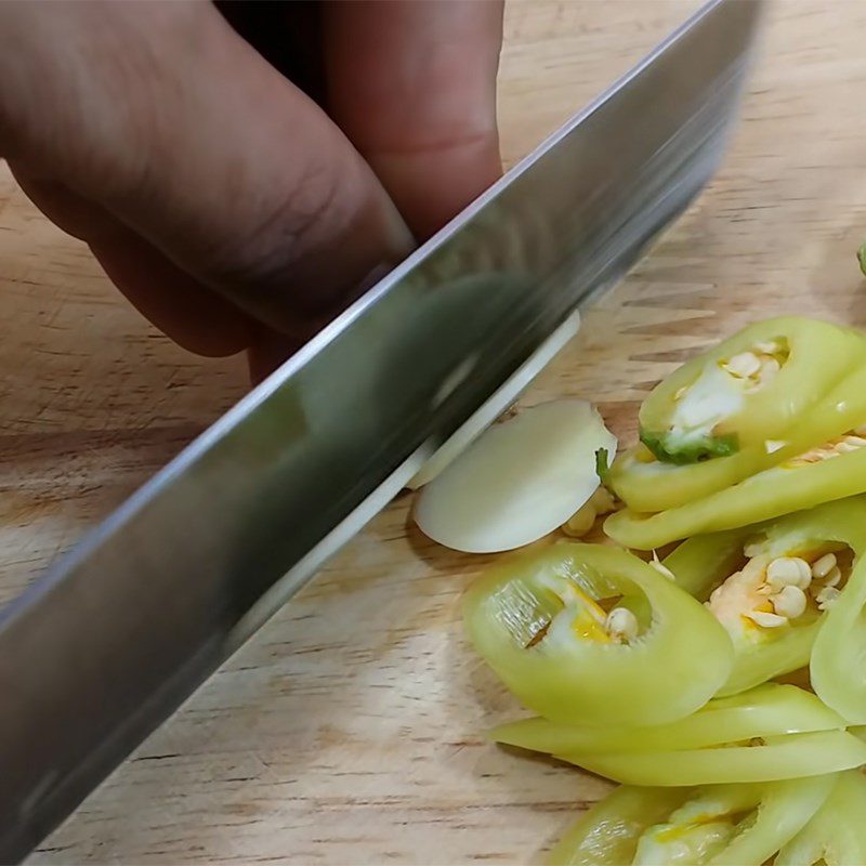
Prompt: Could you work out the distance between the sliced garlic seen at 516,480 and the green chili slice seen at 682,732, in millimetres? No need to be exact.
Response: 38 millimetres

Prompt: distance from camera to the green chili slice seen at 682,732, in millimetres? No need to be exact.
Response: 189 millimetres

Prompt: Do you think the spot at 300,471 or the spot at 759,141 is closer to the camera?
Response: the spot at 300,471

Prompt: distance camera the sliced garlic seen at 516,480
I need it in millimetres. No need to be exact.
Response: 211 millimetres

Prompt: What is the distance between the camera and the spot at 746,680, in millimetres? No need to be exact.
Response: 192 millimetres

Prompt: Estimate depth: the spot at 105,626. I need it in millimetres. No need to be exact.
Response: 177 millimetres

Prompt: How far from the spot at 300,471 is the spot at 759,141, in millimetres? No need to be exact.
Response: 88 millimetres

